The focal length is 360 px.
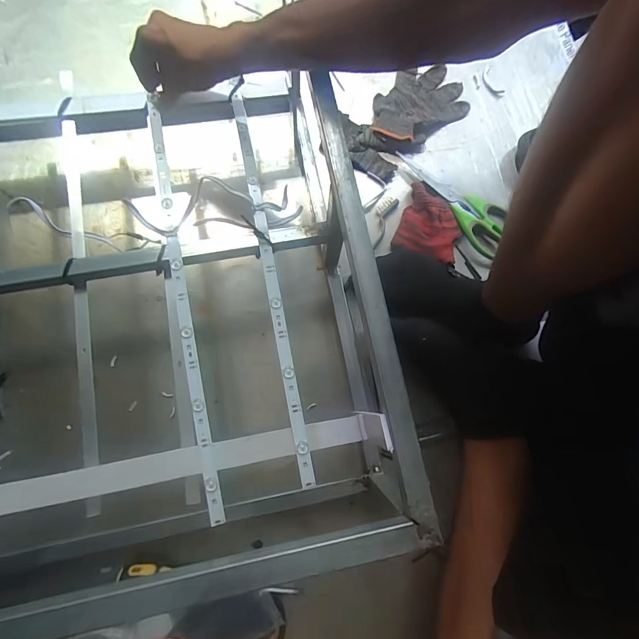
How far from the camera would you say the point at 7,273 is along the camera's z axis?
1.236 feet

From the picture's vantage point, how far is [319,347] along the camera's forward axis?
1.612ft

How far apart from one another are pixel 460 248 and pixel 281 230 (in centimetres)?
29.0

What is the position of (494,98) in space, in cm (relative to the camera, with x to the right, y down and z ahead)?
(29.8, -37.7, 60.8)

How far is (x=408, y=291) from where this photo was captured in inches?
19.38

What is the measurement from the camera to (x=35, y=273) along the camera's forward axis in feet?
1.237

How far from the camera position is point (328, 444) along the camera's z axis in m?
0.365

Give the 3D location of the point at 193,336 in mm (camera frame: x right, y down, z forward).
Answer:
(-134, 18, 377)

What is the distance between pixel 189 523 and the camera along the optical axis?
413 millimetres

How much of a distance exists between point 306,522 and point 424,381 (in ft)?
0.759

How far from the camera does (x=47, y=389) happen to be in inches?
17.96

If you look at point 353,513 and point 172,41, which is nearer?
point 172,41

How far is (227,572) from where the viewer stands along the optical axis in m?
0.246

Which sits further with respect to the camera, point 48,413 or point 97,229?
point 97,229

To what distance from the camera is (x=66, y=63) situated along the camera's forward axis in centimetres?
55.8

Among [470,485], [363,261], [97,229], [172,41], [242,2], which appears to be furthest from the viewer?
[242,2]

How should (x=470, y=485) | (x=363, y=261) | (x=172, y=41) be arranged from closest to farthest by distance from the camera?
(x=363, y=261), (x=172, y=41), (x=470, y=485)

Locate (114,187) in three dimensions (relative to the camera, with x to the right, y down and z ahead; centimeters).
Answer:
(-29.4, -19.0, 51.2)

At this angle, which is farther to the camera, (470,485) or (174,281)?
(470,485)

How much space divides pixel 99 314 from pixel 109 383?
0.295ft

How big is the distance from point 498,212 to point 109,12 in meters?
0.667

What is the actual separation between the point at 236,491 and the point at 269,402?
11.2 cm

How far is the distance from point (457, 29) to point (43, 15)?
25.04 inches
